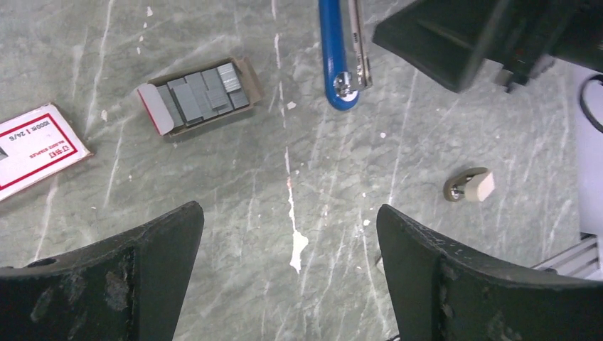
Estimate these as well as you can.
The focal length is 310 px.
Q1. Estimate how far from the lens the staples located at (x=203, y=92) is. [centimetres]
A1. 23.3cm

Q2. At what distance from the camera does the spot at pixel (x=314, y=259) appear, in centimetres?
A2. 28.8cm

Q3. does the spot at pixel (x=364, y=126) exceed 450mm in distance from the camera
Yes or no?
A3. no

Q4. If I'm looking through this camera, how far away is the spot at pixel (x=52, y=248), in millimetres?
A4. 194mm

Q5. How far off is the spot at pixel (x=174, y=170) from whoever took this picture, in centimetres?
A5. 23.0cm

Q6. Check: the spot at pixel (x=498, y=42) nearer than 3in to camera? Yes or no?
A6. no

